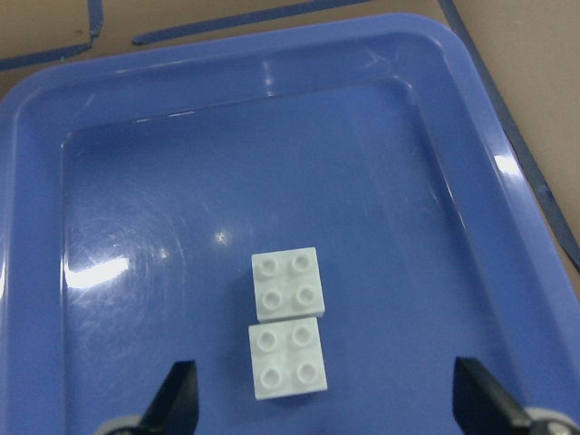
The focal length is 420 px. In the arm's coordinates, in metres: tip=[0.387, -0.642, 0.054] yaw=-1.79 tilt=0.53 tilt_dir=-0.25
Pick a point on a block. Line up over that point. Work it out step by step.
Block: at (285, 348)
Going straight down, the gripper lands at: (318, 374)
Offset right in the image ~ -0.014 m
Offset up in the image ~ 0.011 m
Image right, in the arm's axes = (cos(yaw), sin(yaw)) = (cos(-1.79), sin(-1.79)) = (-0.217, -0.976)
Image up, in the arm's axes = (-sin(yaw), cos(yaw)) = (0.976, -0.217)
Move = offset right * image right + offset up * image up = -0.014 * (-0.217, -0.976) + 0.011 * (0.976, -0.217) = (0.014, 0.011) m
New position = tip + move = (0.387, -0.642) + (0.014, 0.011) = (0.401, -0.631) m
Length of the move = sqrt(0.014**2 + 0.011**2) = 0.018 m
Lined up already (within 0.02 m)? 0.018 < 0.02, so yes
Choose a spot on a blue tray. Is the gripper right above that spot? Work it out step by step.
Blue tray: at (347, 138)
Going straight down, the gripper lands at: (318, 374)
Offset right in the image ~ 0.024 m
Offset up in the image ~ 0.135 m
Image right, in the arm's axes = (cos(yaw), sin(yaw)) = (cos(-1.79), sin(-1.79)) = (-0.217, -0.976)
Image up, in the arm's axes = (-sin(yaw), cos(yaw)) = (0.976, -0.217)
Move = offset right * image right + offset up * image up = 0.024 * (-0.217, -0.976) + 0.135 * (0.976, -0.217) = (0.127, -0.053) m
New position = tip + move = (0.387, -0.642) + (0.127, -0.053) = (0.514, -0.695) m
Length of the move = sqrt(0.127**2 + (-0.053)**2) = 0.138 m
Lined up (within 0.02 m)? 0.138 >= 0.02, so no
